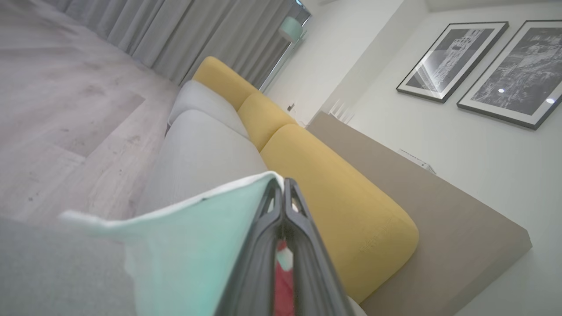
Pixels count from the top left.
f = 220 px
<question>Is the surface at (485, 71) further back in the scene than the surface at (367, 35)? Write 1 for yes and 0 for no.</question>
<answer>0</answer>
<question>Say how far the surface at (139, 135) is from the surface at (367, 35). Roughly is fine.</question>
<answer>about 200cm</answer>
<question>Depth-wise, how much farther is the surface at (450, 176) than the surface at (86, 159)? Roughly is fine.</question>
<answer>about 25cm</answer>
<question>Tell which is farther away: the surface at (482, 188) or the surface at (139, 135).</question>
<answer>the surface at (139, 135)</answer>
